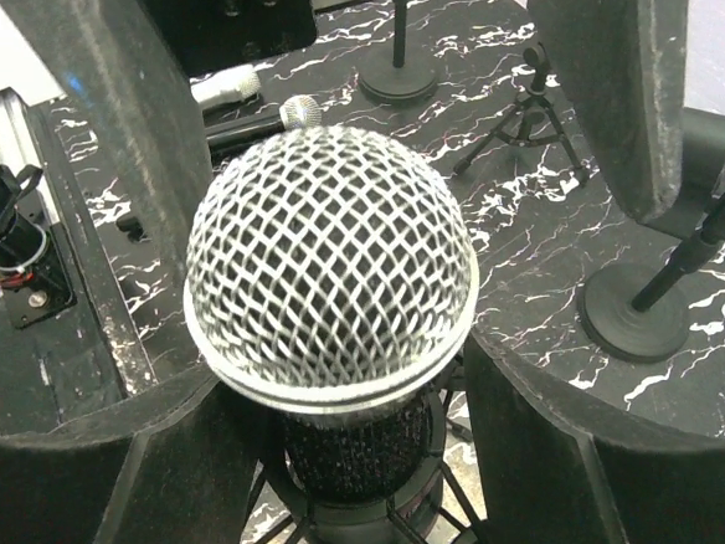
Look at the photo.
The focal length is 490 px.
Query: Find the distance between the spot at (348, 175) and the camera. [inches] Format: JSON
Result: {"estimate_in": 3.3}
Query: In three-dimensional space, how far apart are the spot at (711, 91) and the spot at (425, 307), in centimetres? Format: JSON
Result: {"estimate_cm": 66.8}
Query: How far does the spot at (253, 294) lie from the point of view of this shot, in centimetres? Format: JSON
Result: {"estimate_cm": 8.2}
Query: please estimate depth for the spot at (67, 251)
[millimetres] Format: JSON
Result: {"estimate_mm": 597}
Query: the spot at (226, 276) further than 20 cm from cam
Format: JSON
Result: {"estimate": false}
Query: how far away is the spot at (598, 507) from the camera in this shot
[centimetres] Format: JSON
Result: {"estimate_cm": 6.0}
